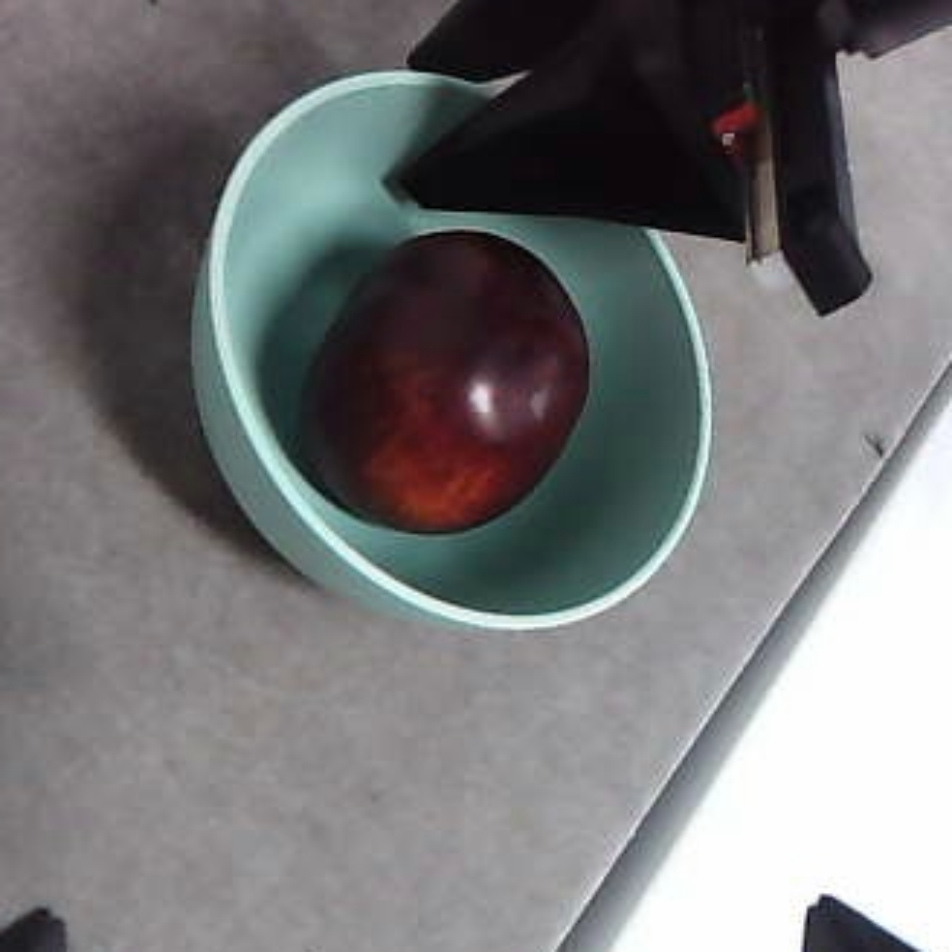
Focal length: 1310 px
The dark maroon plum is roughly 0.055 m across.
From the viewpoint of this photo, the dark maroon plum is 0.268 m away.
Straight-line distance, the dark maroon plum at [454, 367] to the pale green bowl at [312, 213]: 0.061 m.
